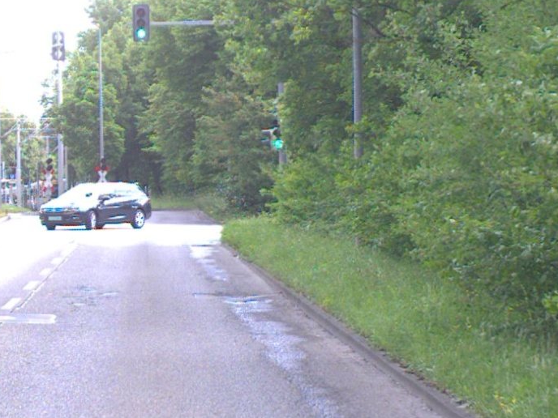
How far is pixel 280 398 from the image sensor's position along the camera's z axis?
19.7 metres

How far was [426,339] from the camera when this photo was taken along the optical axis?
72.9ft

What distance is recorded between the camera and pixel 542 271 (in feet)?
62.0

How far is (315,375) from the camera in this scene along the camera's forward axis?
73.1ft

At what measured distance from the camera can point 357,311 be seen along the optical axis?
29.0m

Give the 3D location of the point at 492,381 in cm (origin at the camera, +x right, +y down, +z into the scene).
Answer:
(137, 110, 1789)

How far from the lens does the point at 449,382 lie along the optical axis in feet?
63.7

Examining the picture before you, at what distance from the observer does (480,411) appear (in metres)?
17.4

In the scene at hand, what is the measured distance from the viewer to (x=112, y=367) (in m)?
22.8

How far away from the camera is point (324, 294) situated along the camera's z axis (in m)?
34.7
